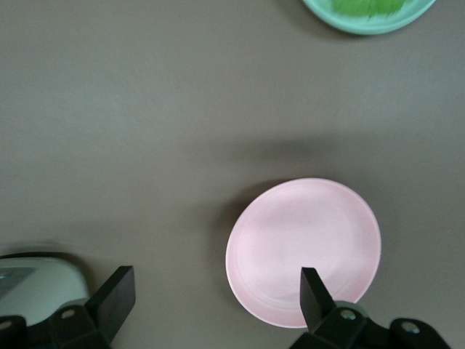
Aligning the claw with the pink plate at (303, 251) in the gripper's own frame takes 3.9 inches to the right and 2.1 inches down.
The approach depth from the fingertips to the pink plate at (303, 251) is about 8.0 inches.
